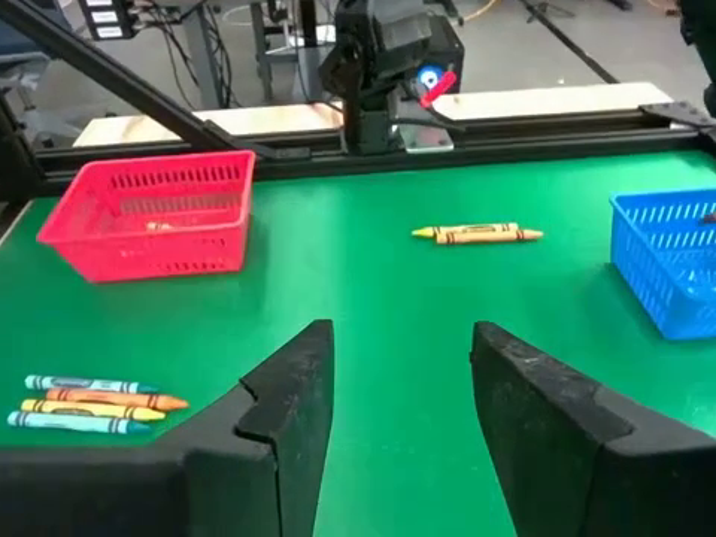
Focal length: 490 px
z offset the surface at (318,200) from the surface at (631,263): 13cm.
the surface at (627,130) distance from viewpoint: 53cm.
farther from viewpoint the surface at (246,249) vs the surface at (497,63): The surface at (497,63).
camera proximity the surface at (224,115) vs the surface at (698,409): The surface at (698,409).
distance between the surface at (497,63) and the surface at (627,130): 272cm.
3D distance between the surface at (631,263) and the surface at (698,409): 11cm.
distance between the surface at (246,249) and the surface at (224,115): 29cm.
